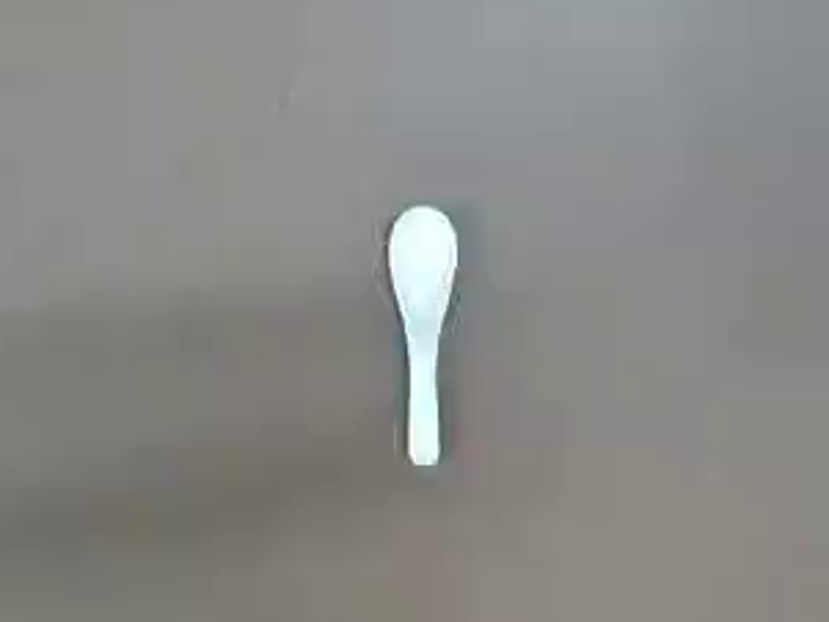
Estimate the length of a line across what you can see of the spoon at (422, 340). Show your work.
True size ≈ 14.6 cm
Endpoints: (422, 205), (422, 466)
Size in pixels = 466 - 205 = 261 px
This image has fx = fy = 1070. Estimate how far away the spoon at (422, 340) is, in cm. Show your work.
Depth = focal length * true size / size in pixels = 1070 * 14.6 / 261 = 59.9 cm
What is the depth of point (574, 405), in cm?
59.8
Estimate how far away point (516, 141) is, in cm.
57.4
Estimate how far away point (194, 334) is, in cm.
59.2
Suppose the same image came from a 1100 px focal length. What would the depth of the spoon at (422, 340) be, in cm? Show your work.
Depth = focal length * true size / size in pixels = 1100 * 14.6 / 261 = 61.5 cm
